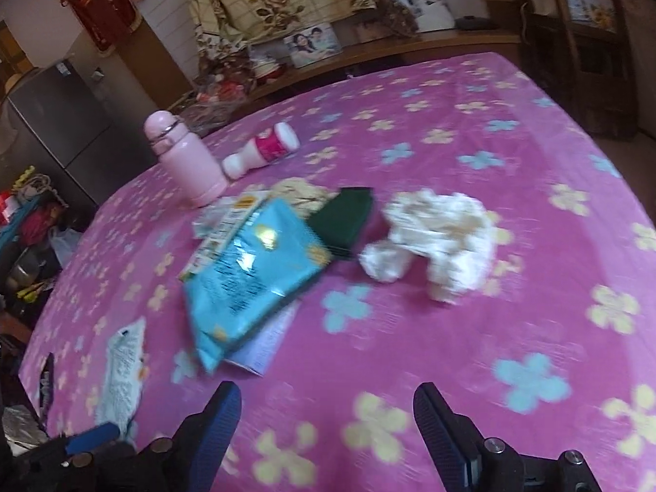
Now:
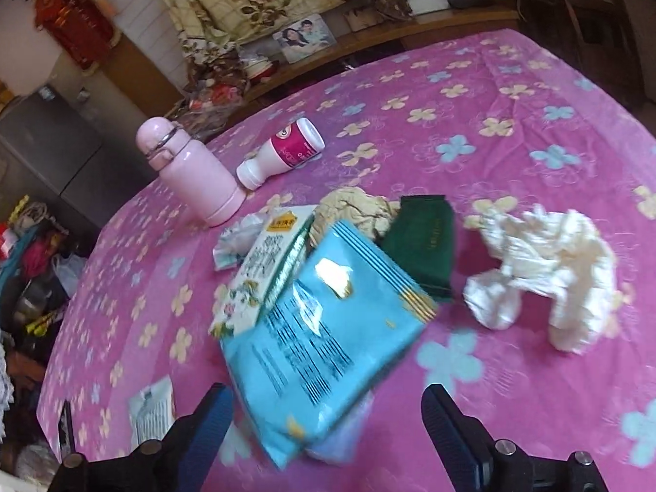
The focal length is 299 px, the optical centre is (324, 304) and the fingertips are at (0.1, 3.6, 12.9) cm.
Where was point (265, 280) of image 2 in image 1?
[224, 241]
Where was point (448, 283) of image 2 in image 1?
[350, 246]
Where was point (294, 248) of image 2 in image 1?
[249, 220]
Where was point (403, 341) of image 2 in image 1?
[302, 278]
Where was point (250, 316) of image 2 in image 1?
[208, 264]
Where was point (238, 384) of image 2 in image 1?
[189, 307]
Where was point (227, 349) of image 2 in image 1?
[187, 286]
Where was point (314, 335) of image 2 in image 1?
[245, 273]
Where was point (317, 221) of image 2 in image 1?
[267, 200]
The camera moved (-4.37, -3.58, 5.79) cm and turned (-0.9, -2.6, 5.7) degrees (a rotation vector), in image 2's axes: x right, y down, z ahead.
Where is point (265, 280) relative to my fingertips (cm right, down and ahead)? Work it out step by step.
Match in image 1: (224, 241)
Lens distortion: too large to triangulate
Depth ≈ 19.7 cm
Right of the camera = (x - centre x) × depth / focal length = (265 - 324) × 19.7 / 299 = -3.9 cm
Down from the camera = (y - centre y) × depth / focal length = (280 - 304) × 19.7 / 299 = -1.6 cm
From the fingertips = (right, down, depth) - fingertips = (-3.9, -1.6, 19.7) - (0.1, 3.6, 12.9) = (-4.0, -5.2, 6.8) cm
Between the fingers? no
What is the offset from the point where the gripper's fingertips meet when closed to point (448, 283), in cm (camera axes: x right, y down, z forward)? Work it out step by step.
Match in image 1: (350, 246)
Lens distortion: too large to triangulate
Depth ≈ 15.2 cm
Right of the camera ≈ 6.7 cm
Down from the camera ≈ -1.1 cm
From the fingertips = (right, down, depth) - fingertips = (6.7, -1.1, 15.2) - (0.1, 3.6, 12.9) = (6.6, -4.7, 2.3) cm
Between the fingers? no
